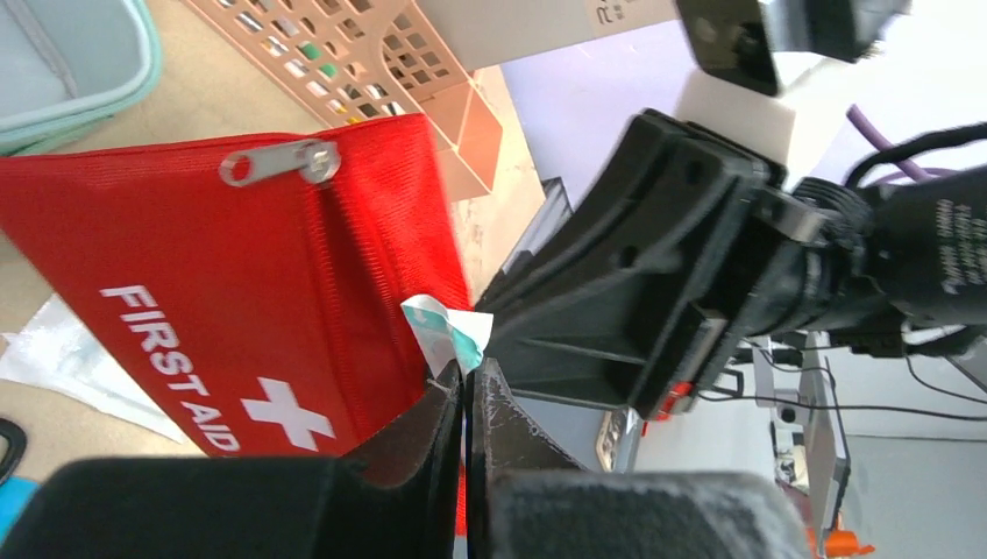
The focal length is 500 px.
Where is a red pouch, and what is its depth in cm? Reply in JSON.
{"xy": [234, 285], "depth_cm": 13.5}
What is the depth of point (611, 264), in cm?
16.2
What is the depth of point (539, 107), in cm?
78.1
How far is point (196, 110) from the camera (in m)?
0.323
